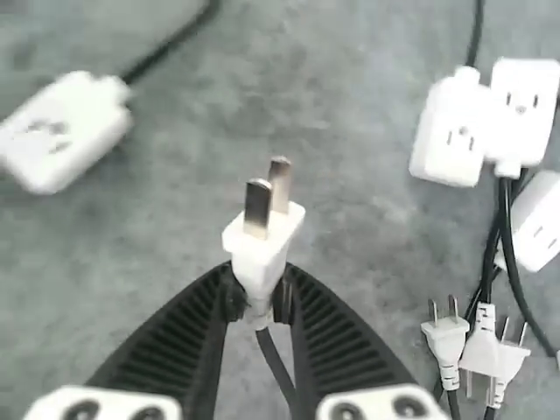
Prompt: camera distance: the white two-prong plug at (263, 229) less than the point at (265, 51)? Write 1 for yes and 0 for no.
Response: 1

